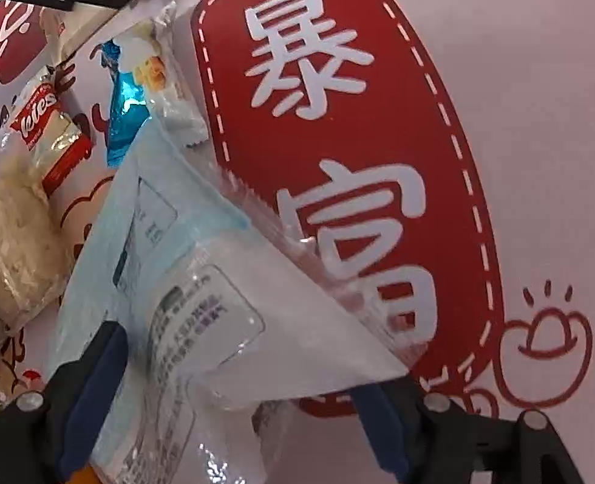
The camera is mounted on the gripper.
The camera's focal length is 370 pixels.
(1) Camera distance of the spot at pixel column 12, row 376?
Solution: 0.172m
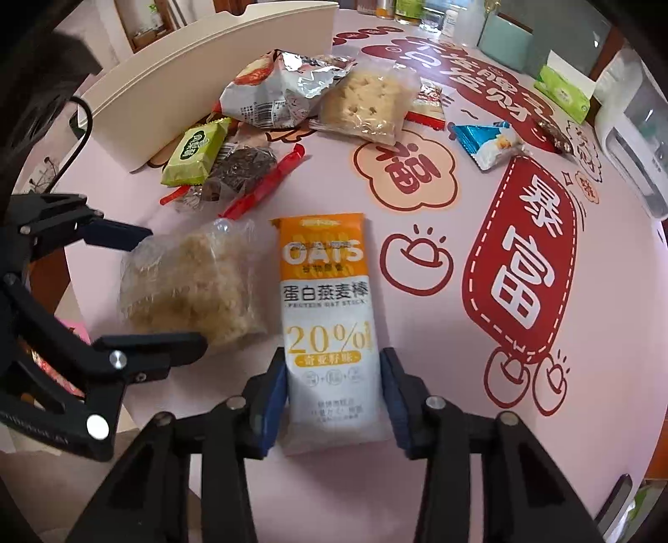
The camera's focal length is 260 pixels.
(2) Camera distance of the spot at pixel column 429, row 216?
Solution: 0.153m
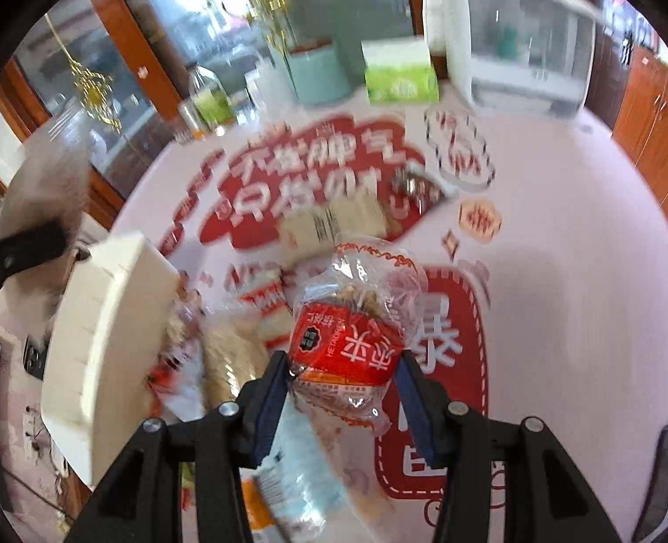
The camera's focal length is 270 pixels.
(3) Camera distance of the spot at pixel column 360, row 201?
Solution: 0.295m
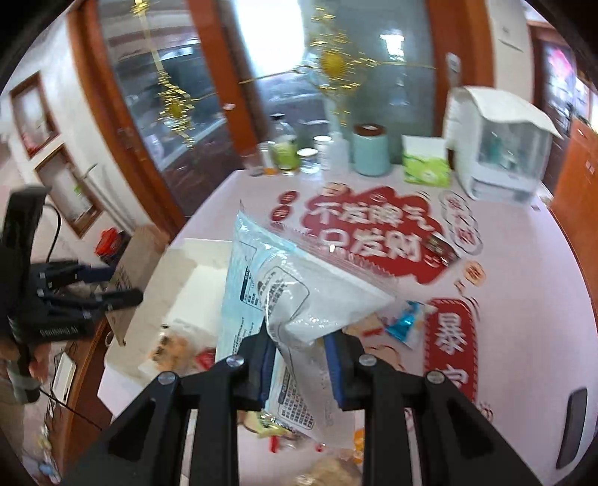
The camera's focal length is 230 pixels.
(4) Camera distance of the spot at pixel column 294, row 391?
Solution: 0.097m
